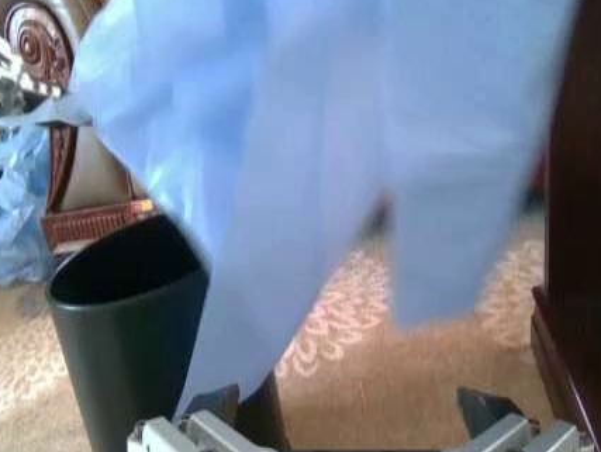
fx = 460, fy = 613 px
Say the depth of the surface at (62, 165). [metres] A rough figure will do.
Around 1.16 metres.
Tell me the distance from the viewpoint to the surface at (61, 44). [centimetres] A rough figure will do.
Around 107 centimetres.
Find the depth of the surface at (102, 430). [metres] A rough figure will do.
Around 0.45 metres.
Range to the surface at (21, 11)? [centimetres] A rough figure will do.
Around 107 centimetres.
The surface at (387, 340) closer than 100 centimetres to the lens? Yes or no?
Yes.
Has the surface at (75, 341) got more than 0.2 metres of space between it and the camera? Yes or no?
Yes.
